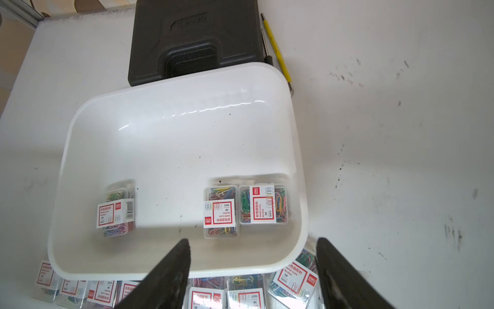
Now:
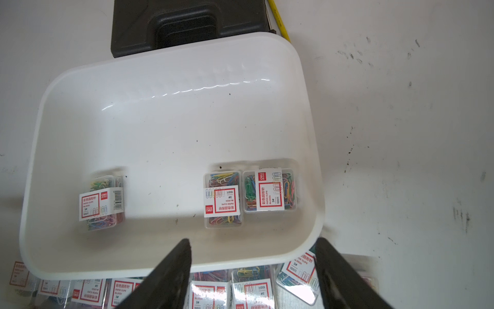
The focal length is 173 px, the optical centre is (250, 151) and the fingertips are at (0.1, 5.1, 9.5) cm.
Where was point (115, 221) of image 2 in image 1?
[126, 229]
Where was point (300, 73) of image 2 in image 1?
[288, 98]
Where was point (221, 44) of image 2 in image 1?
[220, 73]
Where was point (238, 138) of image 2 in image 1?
[236, 155]
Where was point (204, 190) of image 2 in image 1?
[204, 202]
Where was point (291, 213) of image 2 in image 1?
[283, 226]
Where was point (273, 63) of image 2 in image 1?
[267, 88]
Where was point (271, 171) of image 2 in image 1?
[264, 186]
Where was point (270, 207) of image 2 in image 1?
[263, 220]
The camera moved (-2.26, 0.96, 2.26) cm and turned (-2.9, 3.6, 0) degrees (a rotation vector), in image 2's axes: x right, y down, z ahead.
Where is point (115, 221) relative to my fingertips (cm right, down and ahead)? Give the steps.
In image 1: (126, 229)
Lens distortion: small
Without the rotation = (126, 229) rotated by (2.9, -3.6, 0) degrees = (112, 222)
Parallax in x = 112 - 115 = -3 px, too small to triangulate
Estimated depth ≈ 25.0 cm
Right of the camera ≈ -19.6 cm
Down from the camera ≈ 9.4 cm
Offset = (right, down, depth) - fingertips = (-19.6, 9.4, 25.0) - (0.1, 5.1, 9.5) = (-19.7, 4.3, 15.5) cm
Is that point where the fingertips would close? no
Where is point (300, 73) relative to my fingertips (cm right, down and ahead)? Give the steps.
In image 1: (288, 98)
Lens distortion: small
Without the rotation = (288, 98) rotated by (2.9, -3.6, 0) degrees = (277, 89)
Parallax in x = 277 - 300 = -23 px
Pixels from centre = 277 - 250 = 27 px
Depth = (focal length · move right - pixels from centre · move ahead) / parallax = (173 · (-2.26) - 27 · 2.26) / (-23) = (-390.98 - 61.02) / (-23) = -452 / (-23) = 19.7 cm
Right of the camera ≈ 5.7 cm
Down from the camera ≈ -8.3 cm
Offset = (right, down, depth) - fingertips = (5.7, -8.3, 19.7) - (0.1, 5.1, 9.5) = (5.6, -13.4, 10.2) cm
Is that point where the fingertips would close? no
